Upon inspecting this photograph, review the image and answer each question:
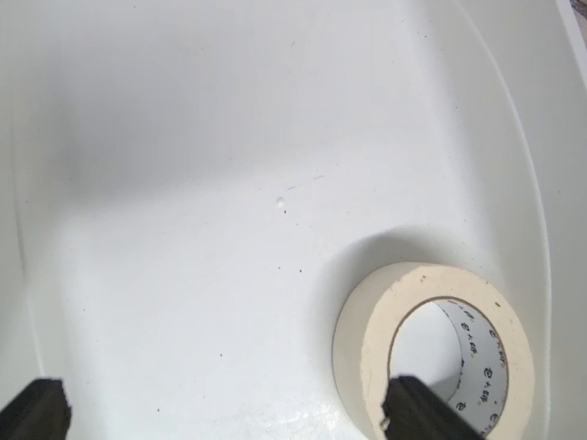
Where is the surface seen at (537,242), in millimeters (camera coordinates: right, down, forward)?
(154, 11, 297)

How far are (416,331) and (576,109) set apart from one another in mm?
159

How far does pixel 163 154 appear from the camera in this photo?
0.25 meters

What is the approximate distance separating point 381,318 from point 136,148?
0.18m

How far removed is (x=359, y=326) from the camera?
257 mm

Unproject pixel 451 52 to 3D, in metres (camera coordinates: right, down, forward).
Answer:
(0.115, -0.118, 0.315)

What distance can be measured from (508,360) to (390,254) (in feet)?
0.28

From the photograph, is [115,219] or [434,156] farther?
[434,156]

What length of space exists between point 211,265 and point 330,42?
0.575ft

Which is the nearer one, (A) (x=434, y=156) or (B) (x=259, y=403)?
(B) (x=259, y=403)

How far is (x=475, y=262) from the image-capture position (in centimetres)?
32.4

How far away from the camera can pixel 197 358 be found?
0.833ft

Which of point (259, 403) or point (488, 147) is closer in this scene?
point (259, 403)

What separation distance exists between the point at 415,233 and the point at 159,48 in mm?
217

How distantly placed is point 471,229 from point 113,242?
10.00 inches

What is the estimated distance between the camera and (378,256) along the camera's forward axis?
0.30 metres

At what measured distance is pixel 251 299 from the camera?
0.877ft

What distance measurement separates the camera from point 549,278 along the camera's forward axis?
296mm

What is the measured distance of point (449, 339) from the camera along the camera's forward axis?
0.31 meters

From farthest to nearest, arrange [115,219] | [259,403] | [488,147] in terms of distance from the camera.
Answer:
[488,147] → [259,403] → [115,219]

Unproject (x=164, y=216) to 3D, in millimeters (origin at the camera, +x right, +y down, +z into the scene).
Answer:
(-85, -2, 252)

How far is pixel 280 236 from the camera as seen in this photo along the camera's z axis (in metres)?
0.28

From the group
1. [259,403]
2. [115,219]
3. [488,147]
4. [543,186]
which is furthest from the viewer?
[488,147]
